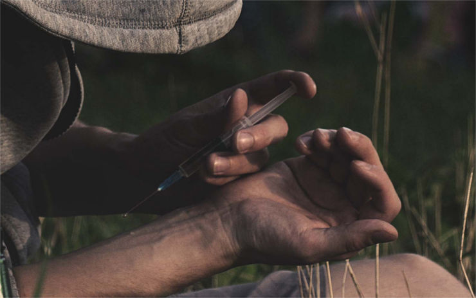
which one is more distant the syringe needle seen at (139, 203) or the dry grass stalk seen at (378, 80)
I think the dry grass stalk.

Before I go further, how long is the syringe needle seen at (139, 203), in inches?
It comes to about 1.2 in.

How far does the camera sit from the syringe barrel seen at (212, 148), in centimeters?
Maybe 65.6 cm.

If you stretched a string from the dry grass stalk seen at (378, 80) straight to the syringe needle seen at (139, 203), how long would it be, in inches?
About 9.2 in.

